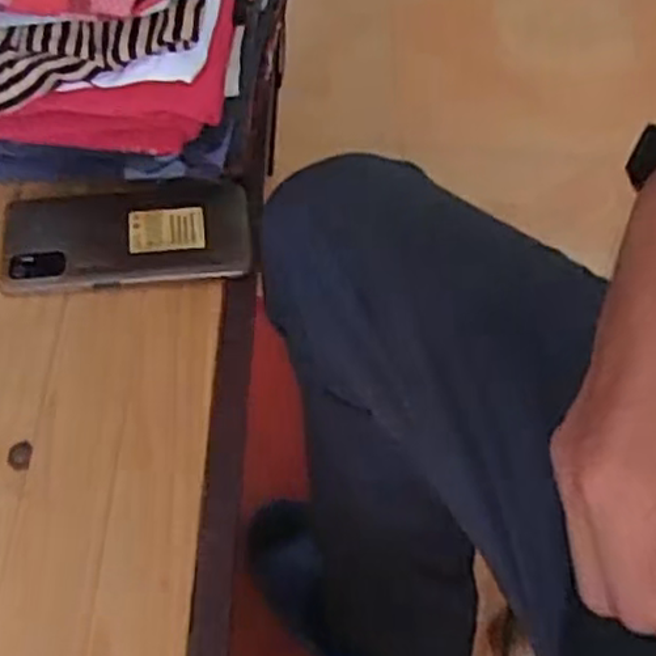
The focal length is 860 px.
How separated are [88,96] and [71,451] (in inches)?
8.06

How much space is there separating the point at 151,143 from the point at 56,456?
20.3cm

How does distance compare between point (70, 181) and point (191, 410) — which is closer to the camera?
point (191, 410)

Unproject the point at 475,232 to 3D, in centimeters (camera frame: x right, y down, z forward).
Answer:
(9.0, -6.0, 54.1)

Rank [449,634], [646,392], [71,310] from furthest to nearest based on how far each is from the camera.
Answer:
[449,634] → [71,310] → [646,392]

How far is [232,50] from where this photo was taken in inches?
19.38

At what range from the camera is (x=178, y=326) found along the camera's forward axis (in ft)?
1.730

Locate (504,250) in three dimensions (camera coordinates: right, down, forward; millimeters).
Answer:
(105, -48, 536)

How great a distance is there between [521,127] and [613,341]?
3.130 ft

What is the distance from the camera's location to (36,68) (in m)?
0.458

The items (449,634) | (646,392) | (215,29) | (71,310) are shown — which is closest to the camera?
(646,392)

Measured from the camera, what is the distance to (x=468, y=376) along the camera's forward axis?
0.500m

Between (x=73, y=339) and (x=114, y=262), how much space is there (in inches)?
2.34

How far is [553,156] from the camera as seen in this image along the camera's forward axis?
117.4 cm

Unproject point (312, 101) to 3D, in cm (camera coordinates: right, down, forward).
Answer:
(-2.3, -31.9, 119.1)

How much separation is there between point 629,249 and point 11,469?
333 mm

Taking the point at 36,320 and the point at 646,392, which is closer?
the point at 646,392

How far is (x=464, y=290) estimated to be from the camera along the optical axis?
52.1 centimetres

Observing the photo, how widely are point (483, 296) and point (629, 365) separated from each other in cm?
21.4

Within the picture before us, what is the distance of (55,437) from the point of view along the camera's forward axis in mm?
478

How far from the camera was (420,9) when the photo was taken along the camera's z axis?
136.2 centimetres

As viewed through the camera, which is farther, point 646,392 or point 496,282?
point 496,282

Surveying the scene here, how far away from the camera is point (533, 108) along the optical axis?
4.071ft
